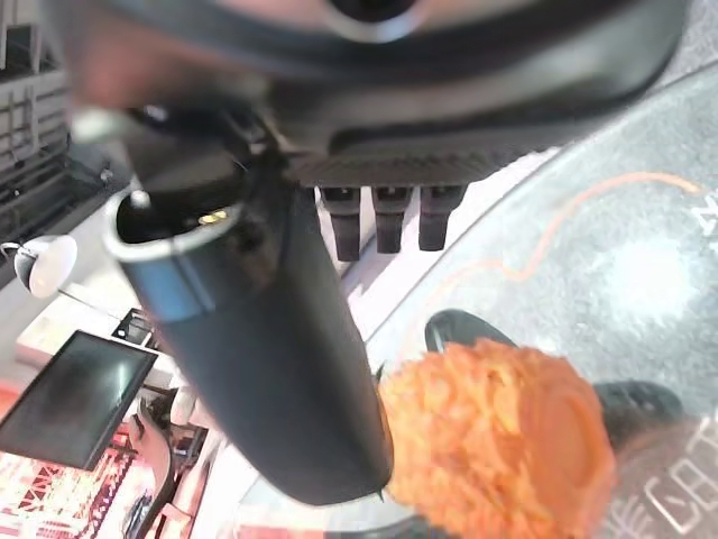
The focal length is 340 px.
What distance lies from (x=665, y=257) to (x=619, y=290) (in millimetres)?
22

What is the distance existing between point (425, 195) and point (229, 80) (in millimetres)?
86

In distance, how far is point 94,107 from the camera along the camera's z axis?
0.046 metres

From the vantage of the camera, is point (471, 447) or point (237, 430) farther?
point (471, 447)

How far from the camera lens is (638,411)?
0.127 metres

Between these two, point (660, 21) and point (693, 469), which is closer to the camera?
point (660, 21)

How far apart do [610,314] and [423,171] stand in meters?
0.142

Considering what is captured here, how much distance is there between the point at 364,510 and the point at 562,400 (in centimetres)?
15.4

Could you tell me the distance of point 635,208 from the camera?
0.172 meters

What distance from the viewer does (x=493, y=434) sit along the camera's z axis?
0.107 metres

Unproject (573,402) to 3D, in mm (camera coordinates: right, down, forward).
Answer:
(71, 40, 112)

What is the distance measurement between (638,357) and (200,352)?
0.545 feet

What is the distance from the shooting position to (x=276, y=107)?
0.160ft

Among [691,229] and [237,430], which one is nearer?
[237,430]

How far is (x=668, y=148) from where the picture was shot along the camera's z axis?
0.559 feet

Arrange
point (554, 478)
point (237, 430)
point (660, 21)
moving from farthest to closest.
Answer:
point (554, 478), point (237, 430), point (660, 21)

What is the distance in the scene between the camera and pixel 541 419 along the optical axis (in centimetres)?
10.7

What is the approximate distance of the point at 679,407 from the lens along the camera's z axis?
0.118 metres

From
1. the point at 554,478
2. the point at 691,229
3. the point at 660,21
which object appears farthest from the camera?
the point at 691,229

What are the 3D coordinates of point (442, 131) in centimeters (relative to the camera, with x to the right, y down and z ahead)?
(1.3, -2.4, 5.3)

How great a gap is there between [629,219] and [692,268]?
0.145 ft

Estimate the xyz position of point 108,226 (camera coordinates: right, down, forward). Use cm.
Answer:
(-3.7, -0.8, 4.9)

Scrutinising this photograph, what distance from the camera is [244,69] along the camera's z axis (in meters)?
0.044
